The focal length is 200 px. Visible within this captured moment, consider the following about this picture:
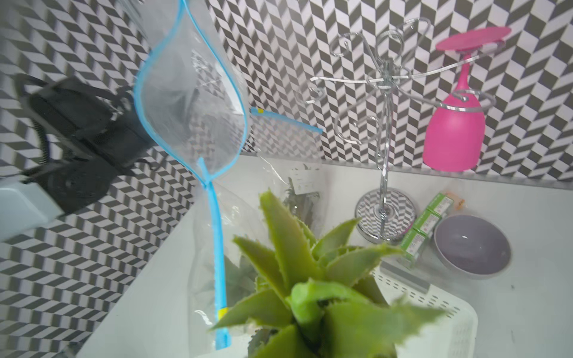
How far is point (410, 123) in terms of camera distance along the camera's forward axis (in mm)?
482

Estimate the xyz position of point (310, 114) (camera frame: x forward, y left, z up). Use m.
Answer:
(0.580, -0.039, 0.190)

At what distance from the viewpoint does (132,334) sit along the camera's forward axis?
1.576 ft

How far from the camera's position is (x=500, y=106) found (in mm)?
392

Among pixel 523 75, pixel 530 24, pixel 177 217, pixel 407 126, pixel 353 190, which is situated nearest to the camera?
pixel 530 24

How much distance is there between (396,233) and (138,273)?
0.76 meters

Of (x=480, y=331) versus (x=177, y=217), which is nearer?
(x=480, y=331)

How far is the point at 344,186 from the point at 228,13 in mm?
492

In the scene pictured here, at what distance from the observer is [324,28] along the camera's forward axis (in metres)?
0.40

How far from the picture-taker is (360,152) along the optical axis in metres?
0.60

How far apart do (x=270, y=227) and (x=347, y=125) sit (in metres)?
0.53

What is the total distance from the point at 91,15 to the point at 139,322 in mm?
707

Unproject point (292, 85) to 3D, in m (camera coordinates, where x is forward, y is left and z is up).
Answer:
(0.533, 0.013, 0.248)

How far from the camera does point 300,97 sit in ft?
1.79

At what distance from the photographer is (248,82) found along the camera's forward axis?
58.4 centimetres

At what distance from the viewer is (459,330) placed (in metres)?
0.32

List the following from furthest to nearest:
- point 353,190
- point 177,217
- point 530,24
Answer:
point 177,217
point 353,190
point 530,24

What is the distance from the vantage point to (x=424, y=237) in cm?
38.6

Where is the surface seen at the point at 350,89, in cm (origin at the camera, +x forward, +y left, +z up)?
(48.2, -12.9, 21.4)

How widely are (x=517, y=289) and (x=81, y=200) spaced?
73.2cm

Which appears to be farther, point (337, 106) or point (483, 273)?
point (337, 106)

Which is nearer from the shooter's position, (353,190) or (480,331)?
(480,331)

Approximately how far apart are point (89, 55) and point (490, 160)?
1.00 m
